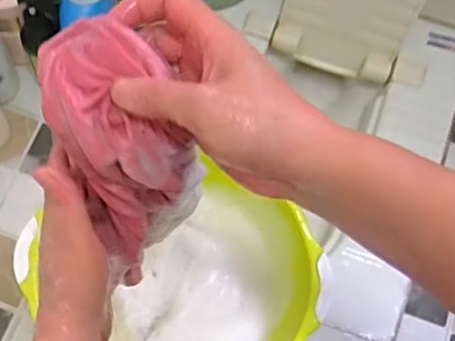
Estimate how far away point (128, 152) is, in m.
0.359
